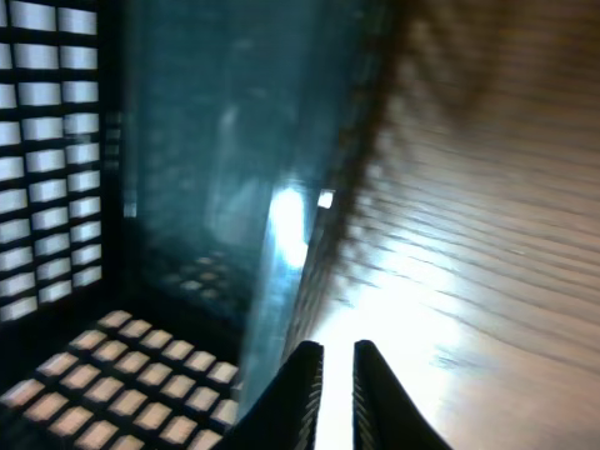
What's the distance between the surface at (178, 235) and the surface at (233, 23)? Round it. 0.10 m.
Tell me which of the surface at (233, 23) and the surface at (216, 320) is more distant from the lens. The surface at (216, 320).
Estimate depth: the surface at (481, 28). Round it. 0.12 m.
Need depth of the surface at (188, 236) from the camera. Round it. 0.20 m.
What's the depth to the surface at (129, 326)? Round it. 0.22 m.
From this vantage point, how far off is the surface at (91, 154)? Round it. 0.19 m.
